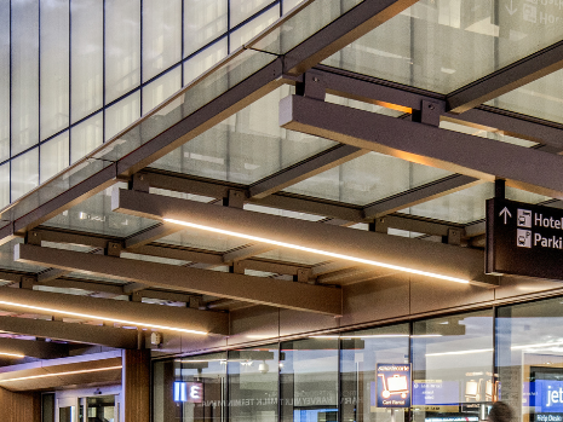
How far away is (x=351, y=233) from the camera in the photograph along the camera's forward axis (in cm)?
1427

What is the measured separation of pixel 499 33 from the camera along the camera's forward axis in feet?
30.8

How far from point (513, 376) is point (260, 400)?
7132 mm

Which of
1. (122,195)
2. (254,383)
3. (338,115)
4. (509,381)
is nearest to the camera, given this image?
(338,115)

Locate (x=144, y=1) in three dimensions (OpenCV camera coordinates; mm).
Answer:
(-1613, -2494, 18280)

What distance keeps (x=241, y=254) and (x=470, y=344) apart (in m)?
3.06

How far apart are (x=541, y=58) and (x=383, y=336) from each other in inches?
445

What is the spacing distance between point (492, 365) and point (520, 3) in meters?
9.66

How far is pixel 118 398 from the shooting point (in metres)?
28.9

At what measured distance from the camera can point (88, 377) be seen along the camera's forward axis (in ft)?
99.1

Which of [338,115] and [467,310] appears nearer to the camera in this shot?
[338,115]

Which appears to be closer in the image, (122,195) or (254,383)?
(122,195)

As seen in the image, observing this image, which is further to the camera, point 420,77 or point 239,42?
point 239,42

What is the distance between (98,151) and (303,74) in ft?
12.0

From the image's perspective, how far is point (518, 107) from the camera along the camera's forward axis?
11.1 m

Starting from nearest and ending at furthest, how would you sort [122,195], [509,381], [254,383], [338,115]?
1. [338,115]
2. [122,195]
3. [509,381]
4. [254,383]

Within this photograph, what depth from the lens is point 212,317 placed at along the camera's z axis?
24393mm

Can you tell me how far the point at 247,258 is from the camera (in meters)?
19.5

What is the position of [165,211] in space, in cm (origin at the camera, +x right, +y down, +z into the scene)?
(-100, -1, 1350)

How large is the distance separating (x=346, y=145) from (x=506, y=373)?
6541 mm

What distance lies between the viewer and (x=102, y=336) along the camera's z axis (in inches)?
1057

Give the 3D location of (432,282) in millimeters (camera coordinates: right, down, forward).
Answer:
(1844, 866, 18516)

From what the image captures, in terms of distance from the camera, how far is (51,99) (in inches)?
916
